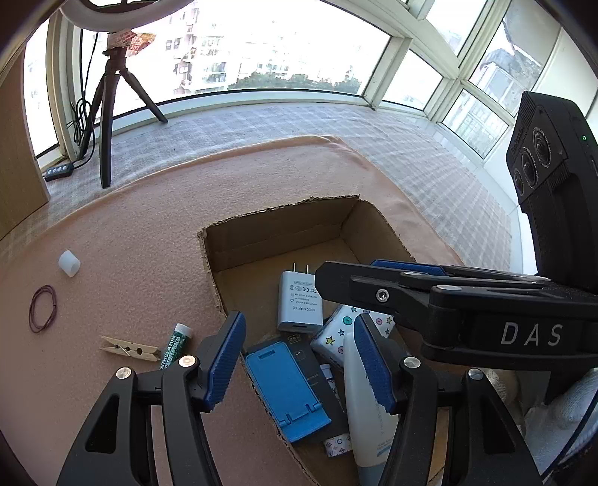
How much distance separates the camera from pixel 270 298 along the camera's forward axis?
20.3cm

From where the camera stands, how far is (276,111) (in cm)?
46.7

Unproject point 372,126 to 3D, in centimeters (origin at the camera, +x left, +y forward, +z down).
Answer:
(-21.2, 58.7, -33.9)

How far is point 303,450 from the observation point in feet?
0.414

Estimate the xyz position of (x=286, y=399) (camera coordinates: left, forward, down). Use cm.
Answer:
(0.9, 14.3, 11.6)

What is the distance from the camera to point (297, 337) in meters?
0.182

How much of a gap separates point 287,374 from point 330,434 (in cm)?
6.3

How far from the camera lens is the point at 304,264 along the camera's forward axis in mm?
235

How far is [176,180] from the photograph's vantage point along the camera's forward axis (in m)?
0.263

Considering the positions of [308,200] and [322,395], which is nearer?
[322,395]

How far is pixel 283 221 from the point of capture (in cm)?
20.2

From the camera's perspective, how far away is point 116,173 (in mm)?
247

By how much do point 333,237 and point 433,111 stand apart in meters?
1.378

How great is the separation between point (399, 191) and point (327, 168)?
0.136 meters

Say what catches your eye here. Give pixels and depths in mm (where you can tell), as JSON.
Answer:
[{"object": "green lip balm", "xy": [175, 344], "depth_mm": 149}, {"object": "rubber band", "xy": [43, 309]}, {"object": "blue phone stand", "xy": [284, 393], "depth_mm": 146}, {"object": "small white cap", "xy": [69, 263]}, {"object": "clothespin", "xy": [128, 348], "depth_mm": 136}]

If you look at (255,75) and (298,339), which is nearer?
(298,339)

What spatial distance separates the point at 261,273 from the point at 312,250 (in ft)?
0.209
